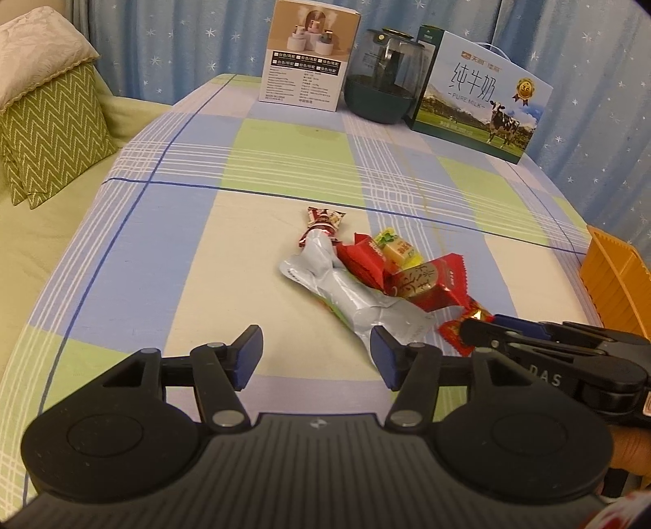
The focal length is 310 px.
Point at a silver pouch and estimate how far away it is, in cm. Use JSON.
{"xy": [358, 301], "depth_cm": 19.9}
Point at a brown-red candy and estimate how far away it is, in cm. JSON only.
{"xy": [322, 222], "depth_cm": 25.5}
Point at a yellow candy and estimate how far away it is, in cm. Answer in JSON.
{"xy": [397, 248], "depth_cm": 25.5}
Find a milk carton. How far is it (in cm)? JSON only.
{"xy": [480, 98], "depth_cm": 44.7}
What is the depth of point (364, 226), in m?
0.286
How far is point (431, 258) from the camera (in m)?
0.276
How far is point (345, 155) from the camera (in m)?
0.370
